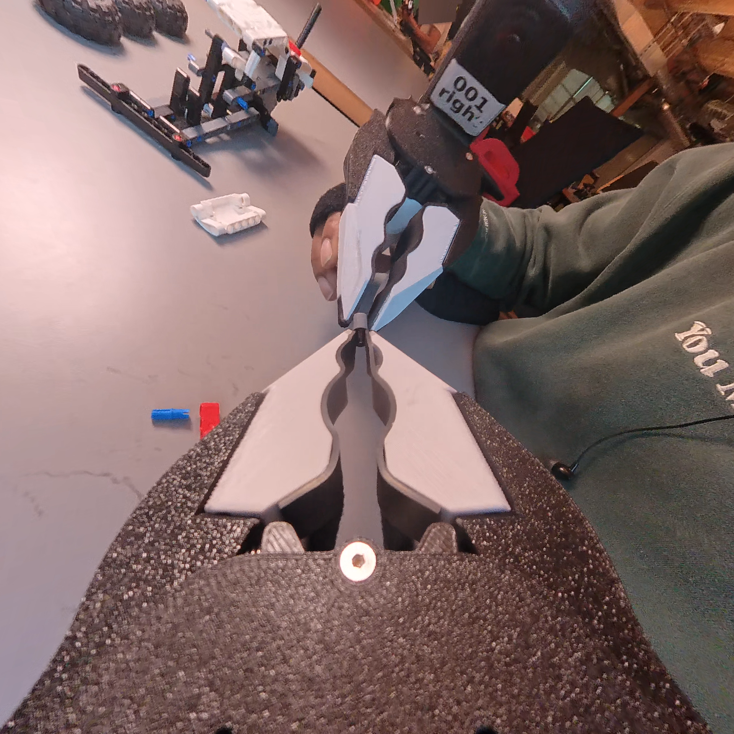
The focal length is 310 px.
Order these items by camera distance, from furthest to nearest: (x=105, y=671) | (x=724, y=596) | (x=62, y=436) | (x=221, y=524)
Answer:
(x=724, y=596) > (x=62, y=436) > (x=221, y=524) > (x=105, y=671)

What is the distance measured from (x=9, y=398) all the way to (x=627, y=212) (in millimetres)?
472

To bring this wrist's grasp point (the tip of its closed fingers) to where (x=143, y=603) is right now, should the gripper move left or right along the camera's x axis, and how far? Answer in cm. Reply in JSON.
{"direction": "left", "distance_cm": 3.6}

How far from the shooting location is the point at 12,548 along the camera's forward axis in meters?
0.105

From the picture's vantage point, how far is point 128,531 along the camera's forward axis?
0.205ft

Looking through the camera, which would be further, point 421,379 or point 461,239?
point 461,239

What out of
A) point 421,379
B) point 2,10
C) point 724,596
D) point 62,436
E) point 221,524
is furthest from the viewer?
point 2,10

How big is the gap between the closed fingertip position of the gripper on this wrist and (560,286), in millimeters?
336

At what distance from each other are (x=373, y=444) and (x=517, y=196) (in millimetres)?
1094

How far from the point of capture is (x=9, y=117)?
18.3cm

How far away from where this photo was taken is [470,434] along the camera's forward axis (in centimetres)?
8.2

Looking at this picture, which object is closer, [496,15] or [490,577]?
[490,577]

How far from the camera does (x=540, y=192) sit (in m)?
0.954

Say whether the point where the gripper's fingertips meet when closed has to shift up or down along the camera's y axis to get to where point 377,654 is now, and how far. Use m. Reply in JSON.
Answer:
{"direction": "down", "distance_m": 0.054}

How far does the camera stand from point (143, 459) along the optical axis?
0.137 m

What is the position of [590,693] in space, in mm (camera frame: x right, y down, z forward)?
(29, 42, 39)

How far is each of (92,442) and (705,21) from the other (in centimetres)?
742.6

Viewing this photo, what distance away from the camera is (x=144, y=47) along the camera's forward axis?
0.969ft

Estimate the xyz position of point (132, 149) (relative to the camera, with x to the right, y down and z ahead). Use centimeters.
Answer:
(-17.0, -15.8, 22.4)

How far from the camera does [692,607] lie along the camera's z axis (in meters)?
0.161

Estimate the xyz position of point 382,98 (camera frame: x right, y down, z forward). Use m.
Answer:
(0.032, -0.538, 0.617)

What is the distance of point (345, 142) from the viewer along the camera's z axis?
0.471m

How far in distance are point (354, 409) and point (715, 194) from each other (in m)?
0.331

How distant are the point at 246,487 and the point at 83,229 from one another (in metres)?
0.200

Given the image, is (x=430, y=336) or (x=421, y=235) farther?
(x=430, y=336)

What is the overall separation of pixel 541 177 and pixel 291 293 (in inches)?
43.81

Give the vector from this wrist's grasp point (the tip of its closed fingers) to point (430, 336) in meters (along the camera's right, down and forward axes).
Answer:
(0.067, -0.018, 0.176)
